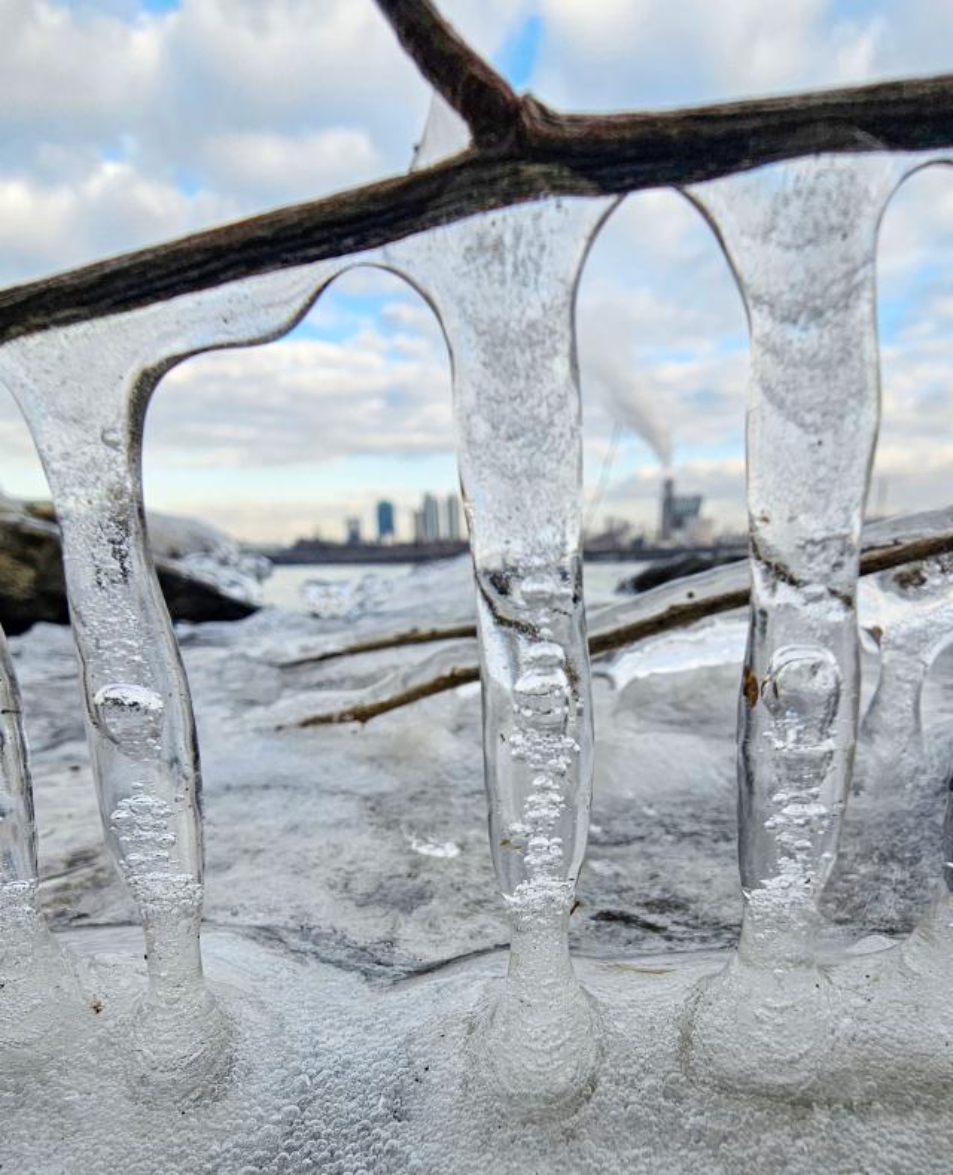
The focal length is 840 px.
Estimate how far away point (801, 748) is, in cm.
15.7
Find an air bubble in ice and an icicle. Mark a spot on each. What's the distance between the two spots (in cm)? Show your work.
Air bubble in ice: at (801, 694), depth: about 15.5 cm
Icicle: at (524, 599), depth: about 15.8 cm
Gap across the image: about 5.4 cm
Depth gap = 15.8 - 15.5 = 0.3 cm
Total distance = sqrt(gap across the image^2 + depth gap^2) = sqrt(5.4^2 + 0.3^2) = 5.4 cm
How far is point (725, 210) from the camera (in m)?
0.143
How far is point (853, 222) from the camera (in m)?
0.139
